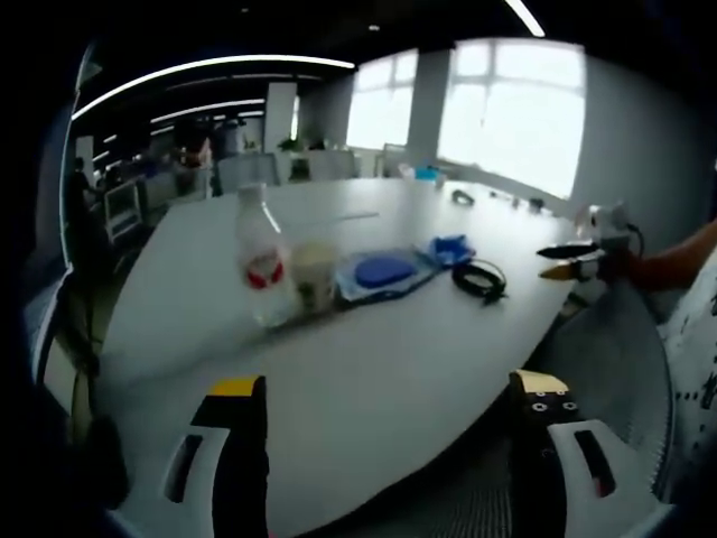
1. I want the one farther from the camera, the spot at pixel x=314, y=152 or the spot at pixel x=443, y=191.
spot at pixel x=314, y=152
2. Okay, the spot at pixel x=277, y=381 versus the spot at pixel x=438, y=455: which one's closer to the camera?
spot at pixel x=438, y=455
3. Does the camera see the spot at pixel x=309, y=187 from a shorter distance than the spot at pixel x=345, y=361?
no
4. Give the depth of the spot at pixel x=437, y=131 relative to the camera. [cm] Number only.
262.5
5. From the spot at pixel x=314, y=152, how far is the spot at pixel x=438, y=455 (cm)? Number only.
181.3
